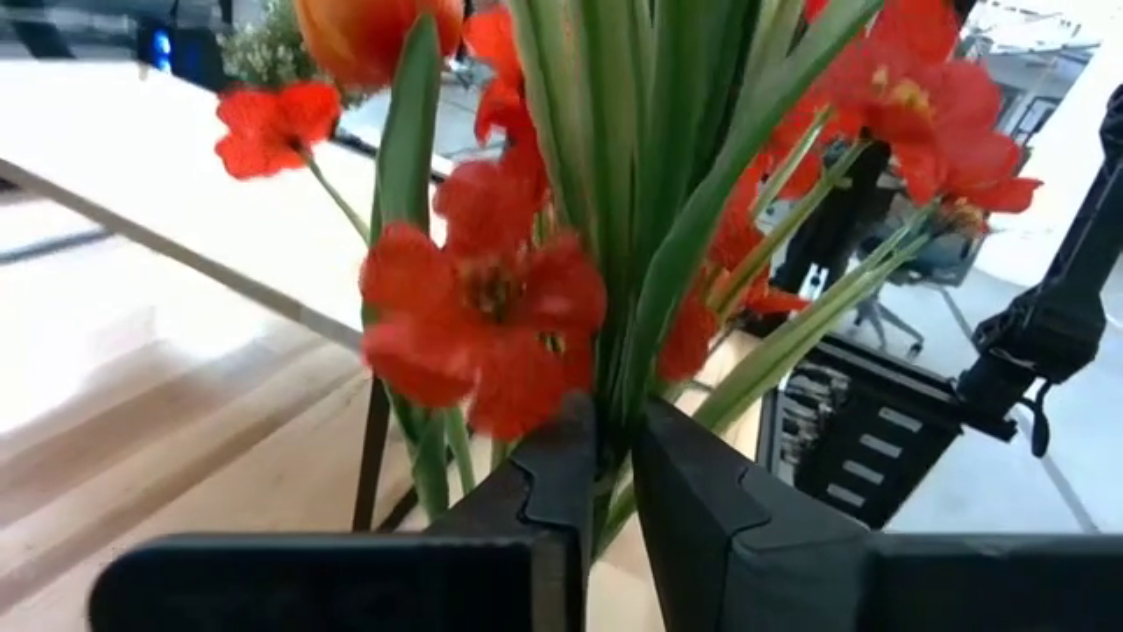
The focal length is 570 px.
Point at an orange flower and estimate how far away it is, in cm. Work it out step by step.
Pixel: (278, 122)
Endpoints: (274, 94), (283, 169)
Apparent size = sqrt((283 - 274)^2 + (169 - 94)^2) = 76 px
Actual size ≈ 2.0 cm
Distance from the camera = focal length * actual size / apparent size = 570 * 2.0 / 76 = 15.0 cm
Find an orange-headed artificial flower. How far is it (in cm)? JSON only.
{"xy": [509, 362], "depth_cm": 8.7}
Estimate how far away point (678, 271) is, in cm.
9.1
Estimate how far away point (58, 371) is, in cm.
36.7
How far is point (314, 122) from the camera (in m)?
0.152
